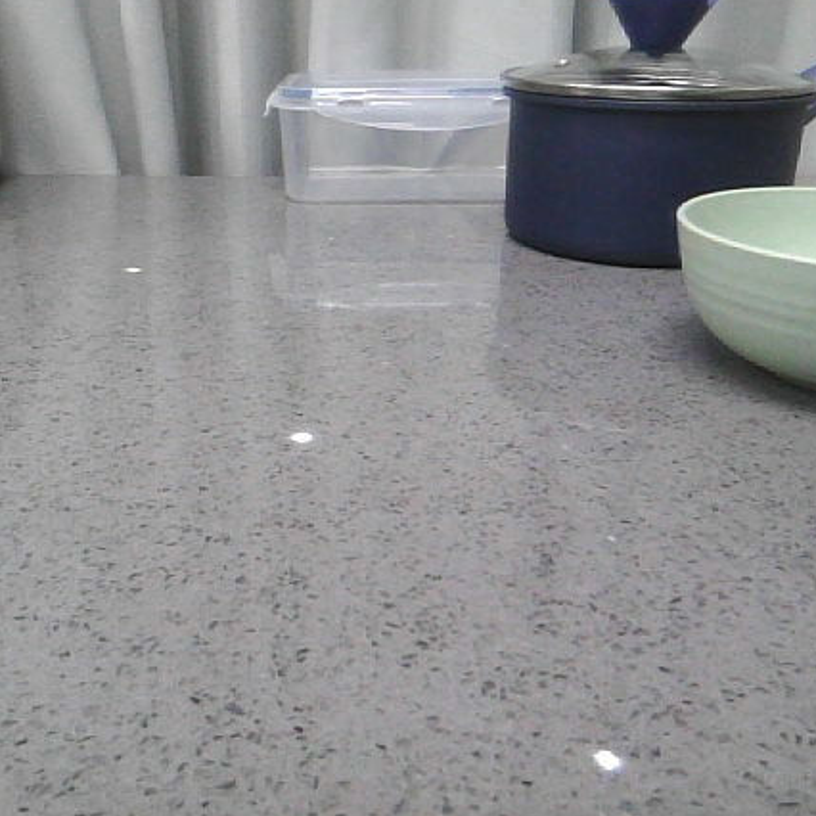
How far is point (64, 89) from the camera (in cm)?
72.3
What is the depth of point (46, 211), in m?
0.759
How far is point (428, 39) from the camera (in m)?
0.789
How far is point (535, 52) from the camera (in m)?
0.722
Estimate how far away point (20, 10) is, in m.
0.695
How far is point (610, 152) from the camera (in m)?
0.481
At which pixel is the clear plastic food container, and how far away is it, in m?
(313, 106), 0.619 m
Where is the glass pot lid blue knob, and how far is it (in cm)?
(663, 20), 50.2 cm
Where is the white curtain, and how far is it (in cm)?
(106, 68), 78.8 cm
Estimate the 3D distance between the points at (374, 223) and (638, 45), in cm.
20.8
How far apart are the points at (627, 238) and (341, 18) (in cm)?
34.9
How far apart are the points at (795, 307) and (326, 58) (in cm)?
51.9
